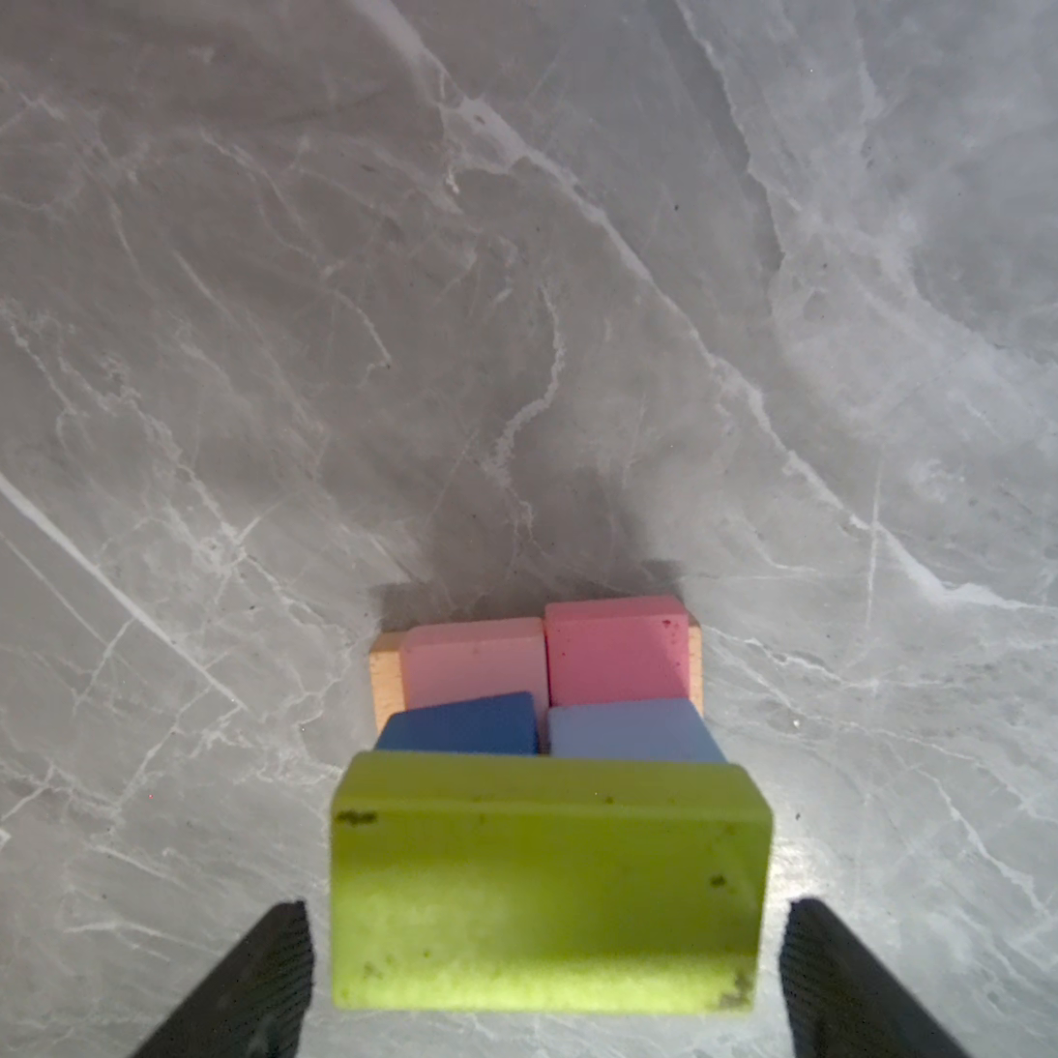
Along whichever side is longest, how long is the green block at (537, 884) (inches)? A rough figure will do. 2
